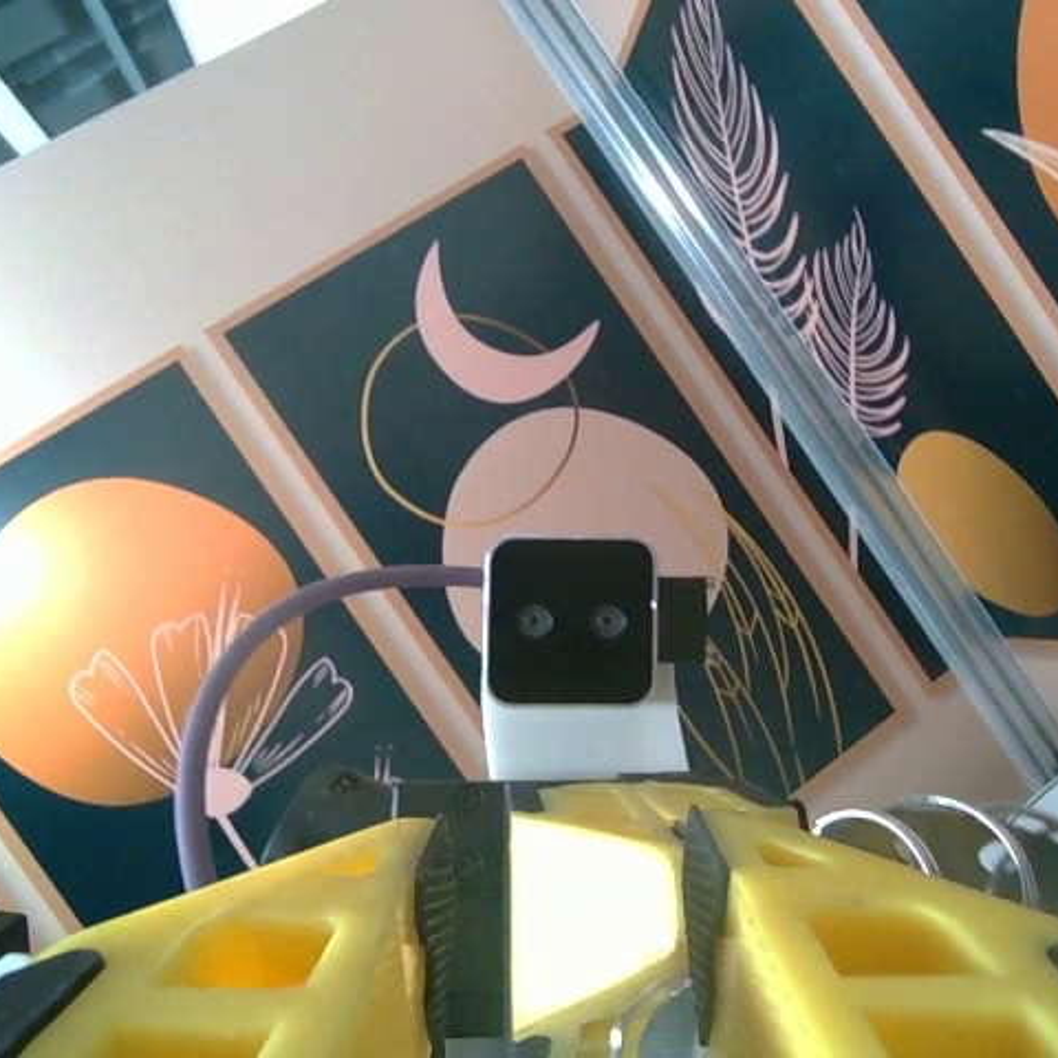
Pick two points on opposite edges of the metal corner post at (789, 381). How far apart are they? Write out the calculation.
Physical size ~ 5.3 cm
Opposite edges: (768, 396), (819, 362)
Size in the image = sqrt((819 - 768)**2 + (396 - 362)**2) = 61 px
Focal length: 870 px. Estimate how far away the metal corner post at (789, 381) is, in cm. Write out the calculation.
Distance = focal length * physical size / size in the image = 870 * 5.3 / 61 = 75.6 cm
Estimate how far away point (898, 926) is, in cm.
6.9
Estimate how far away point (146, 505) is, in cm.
70.6
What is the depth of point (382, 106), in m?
0.76
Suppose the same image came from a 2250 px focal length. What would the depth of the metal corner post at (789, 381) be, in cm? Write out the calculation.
Distance = focal length * physical size / size in the image = 2250 * 5.3 / 61 = 195.5 cm
